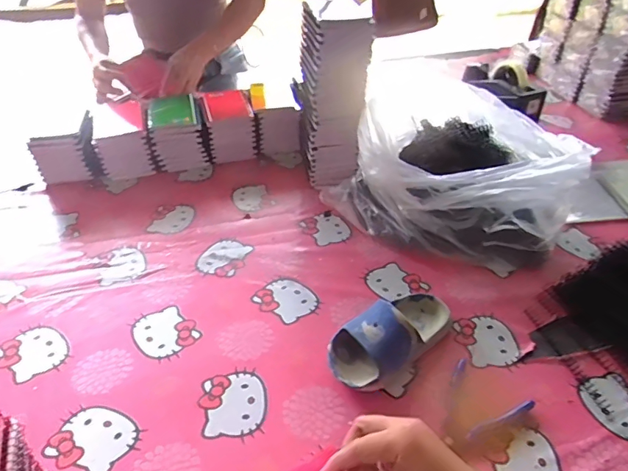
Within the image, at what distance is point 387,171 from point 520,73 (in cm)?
55.2

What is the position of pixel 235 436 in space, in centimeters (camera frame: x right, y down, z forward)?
(-8.3, 21.2, 50.2)

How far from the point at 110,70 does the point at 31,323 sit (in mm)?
655

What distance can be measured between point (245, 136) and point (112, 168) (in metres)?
0.25

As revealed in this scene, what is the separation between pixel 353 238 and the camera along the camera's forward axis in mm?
760

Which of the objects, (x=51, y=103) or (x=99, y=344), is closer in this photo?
(x=99, y=344)

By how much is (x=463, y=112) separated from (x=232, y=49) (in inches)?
32.31

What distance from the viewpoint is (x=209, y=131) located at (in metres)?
0.89

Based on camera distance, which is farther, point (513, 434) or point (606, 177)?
point (606, 177)

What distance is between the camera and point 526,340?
59.4 cm

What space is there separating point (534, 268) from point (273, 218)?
0.41 m

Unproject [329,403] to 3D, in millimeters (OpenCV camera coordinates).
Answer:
(18, 188, 531)

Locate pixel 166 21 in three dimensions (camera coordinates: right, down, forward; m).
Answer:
(-0.401, -0.581, 1.291)

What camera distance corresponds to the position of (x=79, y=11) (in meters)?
1.25

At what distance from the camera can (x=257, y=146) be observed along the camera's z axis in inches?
36.45

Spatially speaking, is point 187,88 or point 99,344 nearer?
point 99,344

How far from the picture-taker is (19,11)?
1721mm

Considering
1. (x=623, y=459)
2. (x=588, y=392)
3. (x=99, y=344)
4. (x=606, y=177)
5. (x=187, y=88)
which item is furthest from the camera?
(x=187, y=88)

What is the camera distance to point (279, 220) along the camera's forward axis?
0.80 meters

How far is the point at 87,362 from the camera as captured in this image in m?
0.57

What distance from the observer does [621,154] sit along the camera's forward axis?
3.018 feet

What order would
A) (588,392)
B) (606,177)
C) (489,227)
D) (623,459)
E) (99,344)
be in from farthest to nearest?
(606,177)
(489,227)
(99,344)
(588,392)
(623,459)

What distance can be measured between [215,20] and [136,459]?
1139 millimetres
